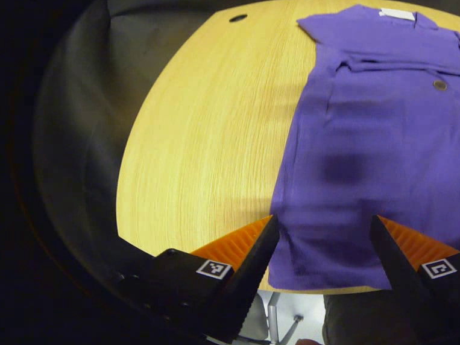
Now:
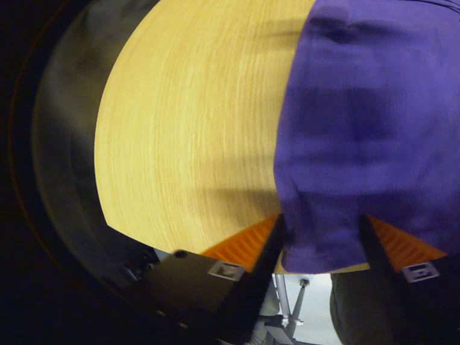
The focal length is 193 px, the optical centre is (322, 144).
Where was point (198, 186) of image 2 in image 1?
[211, 221]
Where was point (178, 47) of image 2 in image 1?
[200, 111]
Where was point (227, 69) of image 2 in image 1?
[239, 136]
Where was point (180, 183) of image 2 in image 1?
[198, 214]
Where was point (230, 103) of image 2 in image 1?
[241, 161]
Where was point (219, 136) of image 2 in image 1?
[232, 183]
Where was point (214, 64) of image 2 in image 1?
[230, 131]
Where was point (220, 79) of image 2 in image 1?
[234, 143]
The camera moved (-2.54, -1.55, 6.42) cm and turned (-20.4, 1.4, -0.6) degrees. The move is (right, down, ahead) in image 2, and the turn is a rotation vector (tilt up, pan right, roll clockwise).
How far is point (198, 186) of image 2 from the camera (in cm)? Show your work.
Same point in image 1: (211, 221)
Lens distortion: too large to triangulate
Depth ≈ 14.2 cm
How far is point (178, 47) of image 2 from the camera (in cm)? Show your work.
Same point in image 1: (200, 111)
Lens distortion: too large to triangulate
Depth ≈ 16.3 cm
